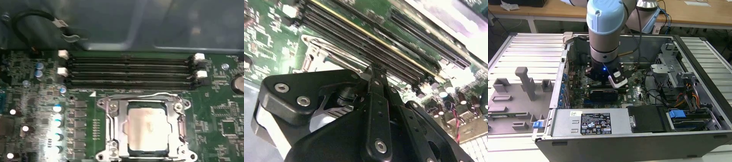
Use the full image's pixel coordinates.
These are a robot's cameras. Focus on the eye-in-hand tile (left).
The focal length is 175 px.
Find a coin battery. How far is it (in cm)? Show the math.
Pixel: (241, 83)
Opposite edges: (240, 72), (240, 94)
Apparent span = 94 - 72 = 22 px
Real span ≈ 2.5 cm
Depth = focal length · real span / apparent span = 175 · 2.5 / 22 = 19.9 cm
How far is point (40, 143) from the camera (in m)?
0.176
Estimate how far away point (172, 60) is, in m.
0.201
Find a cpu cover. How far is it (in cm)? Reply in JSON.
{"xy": [116, 126], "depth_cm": 17.8}
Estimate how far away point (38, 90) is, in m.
0.189
